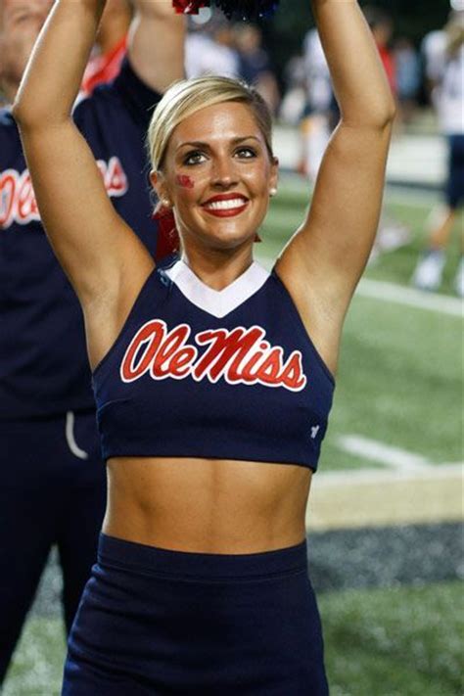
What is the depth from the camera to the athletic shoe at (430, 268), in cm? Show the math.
Edges: (430, 251), (430, 290)
Real span across the line of sight ~ 28.8 cm
Span in the image = 290 - 251 = 39 px
Focal length ~ 1620 px
Distance = focal length * real span / span in the image = 1620 * 28.8 / 39 = 1196.3 cm
